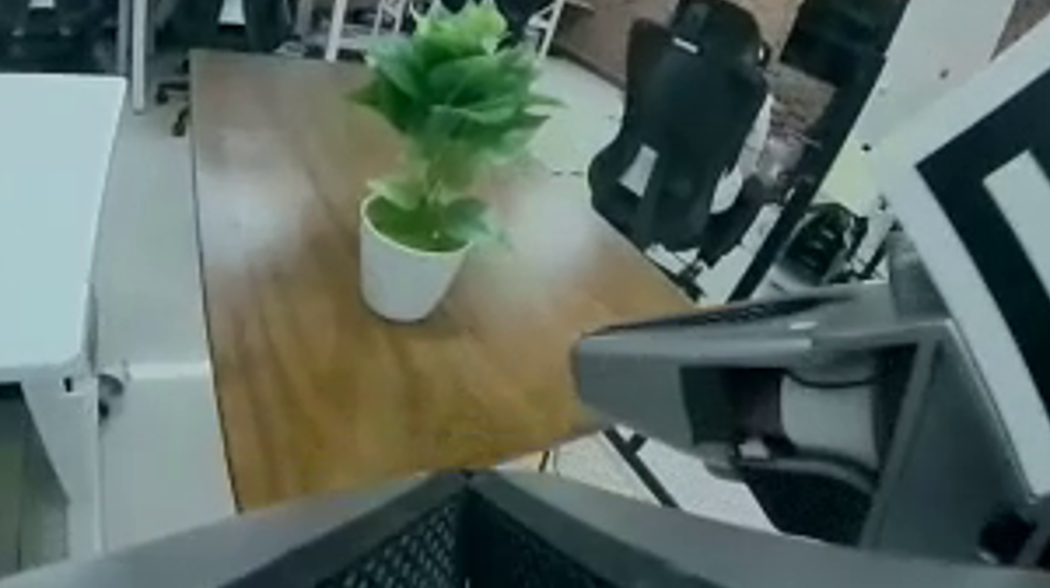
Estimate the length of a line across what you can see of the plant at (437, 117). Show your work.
Actual size ~ 14.2 cm
Edges: (366, 84), (519, 155)
Size in pixels = sqrt((519 - 366)**2 + (155 - 84)**2) = 169 px
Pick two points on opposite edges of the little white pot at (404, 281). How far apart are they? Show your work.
Actual size ~ 8.7 cm
Edges: (363, 251), (444, 293)
Size in pixels = sqrt((444 - 363)**2 + (293 - 251)**2) = 91 px
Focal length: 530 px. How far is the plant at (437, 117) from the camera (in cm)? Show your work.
Distance from the camera = focal length * actual size / size in pixels = 530 * 14.2 / 169 = 44.5 cm
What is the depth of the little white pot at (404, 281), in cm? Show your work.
Distance from the camera = focal length * actual size / size in pixels = 530 * 8.7 / 91 = 50.7 cm
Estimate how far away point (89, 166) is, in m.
0.538
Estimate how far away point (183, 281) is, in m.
1.430
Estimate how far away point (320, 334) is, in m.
0.474
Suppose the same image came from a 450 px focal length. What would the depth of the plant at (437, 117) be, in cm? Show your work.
Distance from the camera = focal length * actual size / size in pixels = 450 * 14.2 / 169 = 37.8 cm
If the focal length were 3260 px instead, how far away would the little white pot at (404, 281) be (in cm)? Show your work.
Distance from the camera = focal length * actual size / size in pixels = 3260 * 8.7 / 91 = 311.7 cm
